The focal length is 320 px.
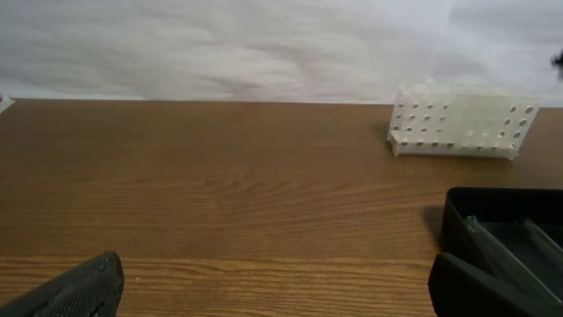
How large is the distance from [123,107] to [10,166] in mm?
216

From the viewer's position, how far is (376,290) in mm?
282

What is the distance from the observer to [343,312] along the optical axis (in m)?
0.263

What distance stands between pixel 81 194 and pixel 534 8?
762mm

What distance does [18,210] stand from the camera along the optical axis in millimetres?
356

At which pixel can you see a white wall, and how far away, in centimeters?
[212,38], 56.2 centimeters

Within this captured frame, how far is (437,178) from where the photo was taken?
0.425 m

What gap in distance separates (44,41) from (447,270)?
725 millimetres

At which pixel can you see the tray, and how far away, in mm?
[514, 235], 335 mm

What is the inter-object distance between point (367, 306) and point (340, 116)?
37.7 centimetres

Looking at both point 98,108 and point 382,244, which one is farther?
point 98,108

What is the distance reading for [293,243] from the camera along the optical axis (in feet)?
1.065

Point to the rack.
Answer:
[461, 123]

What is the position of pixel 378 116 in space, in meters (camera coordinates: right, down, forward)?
(0.179, -0.078, 0.587)

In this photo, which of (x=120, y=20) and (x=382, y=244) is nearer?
(x=382, y=244)

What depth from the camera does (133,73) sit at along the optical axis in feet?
1.960

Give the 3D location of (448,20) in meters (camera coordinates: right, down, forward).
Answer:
(0.292, -0.241, 0.553)

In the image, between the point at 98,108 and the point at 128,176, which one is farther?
the point at 98,108

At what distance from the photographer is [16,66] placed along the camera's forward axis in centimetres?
59.3

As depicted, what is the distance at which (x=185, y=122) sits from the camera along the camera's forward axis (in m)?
0.552
